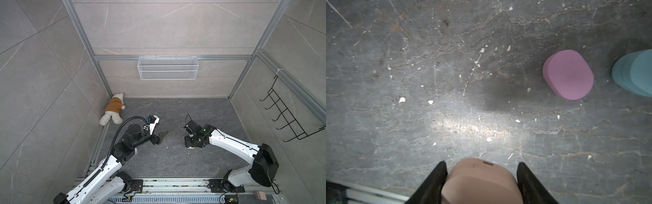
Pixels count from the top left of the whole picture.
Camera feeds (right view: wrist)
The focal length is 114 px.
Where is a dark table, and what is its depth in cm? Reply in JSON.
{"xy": [396, 106], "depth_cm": 19.9}
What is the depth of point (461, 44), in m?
0.17
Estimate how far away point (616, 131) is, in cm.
16.6
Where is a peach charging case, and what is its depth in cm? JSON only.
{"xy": [481, 182], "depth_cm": 7.3}
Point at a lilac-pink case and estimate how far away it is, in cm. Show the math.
Position in the image: (568, 74)
Edge pixels: (552, 54), (584, 95)
Span in pixels = sqrt((584 - 552)^2 + (95 - 54)^2) = 52 px
True span ≈ 6.1 cm
Depth = focal length * true span / span in pixels = 114 * 6.1 / 52 = 13.4 cm
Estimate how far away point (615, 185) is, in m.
0.18
